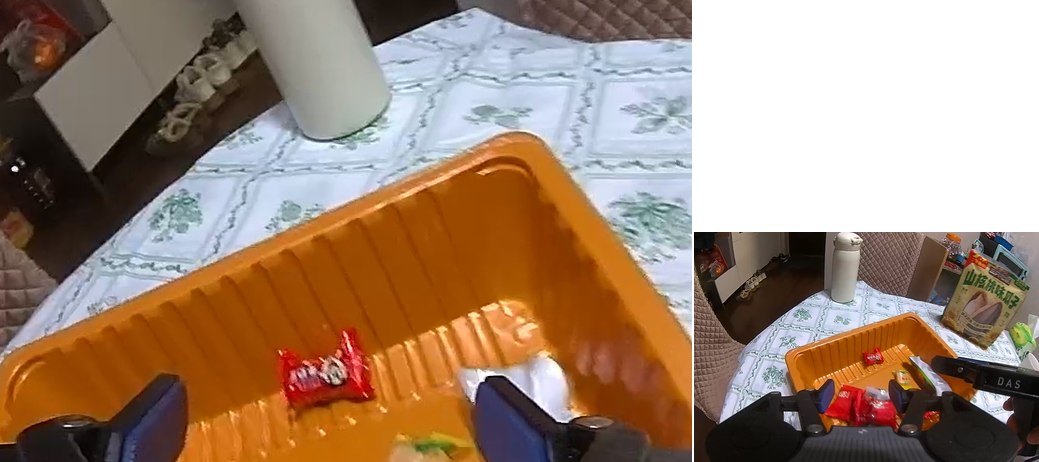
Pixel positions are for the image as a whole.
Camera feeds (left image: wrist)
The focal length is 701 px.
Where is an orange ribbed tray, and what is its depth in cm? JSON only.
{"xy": [352, 221], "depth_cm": 28.4}
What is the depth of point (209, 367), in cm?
30.7
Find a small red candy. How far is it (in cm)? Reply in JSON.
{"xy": [326, 372], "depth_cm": 28.8}
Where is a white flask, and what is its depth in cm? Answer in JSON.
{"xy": [296, 6], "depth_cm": 39.9}
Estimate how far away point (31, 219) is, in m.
2.135
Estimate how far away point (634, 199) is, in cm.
31.3
